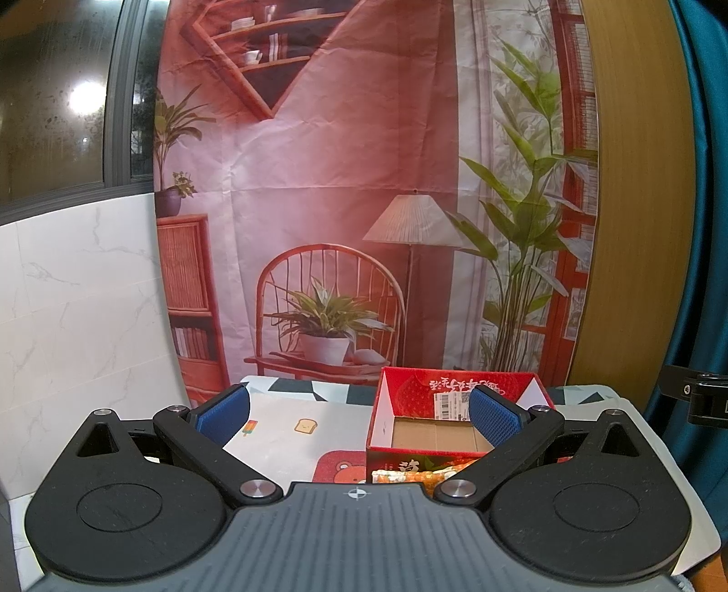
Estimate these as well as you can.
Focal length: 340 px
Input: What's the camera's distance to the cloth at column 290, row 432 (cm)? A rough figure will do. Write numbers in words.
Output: sixty-one centimetres
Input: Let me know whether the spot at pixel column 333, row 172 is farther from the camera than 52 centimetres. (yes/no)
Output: yes
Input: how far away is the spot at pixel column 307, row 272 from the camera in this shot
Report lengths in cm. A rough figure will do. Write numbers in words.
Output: eighty-four centimetres
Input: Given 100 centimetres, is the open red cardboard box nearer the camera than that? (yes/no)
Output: yes
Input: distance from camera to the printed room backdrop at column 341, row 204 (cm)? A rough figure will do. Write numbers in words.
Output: seventy-eight centimetres
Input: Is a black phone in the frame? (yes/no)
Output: no
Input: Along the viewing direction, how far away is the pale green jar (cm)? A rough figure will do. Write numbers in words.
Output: no pale green jar visible
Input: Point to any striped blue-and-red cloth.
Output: not visible
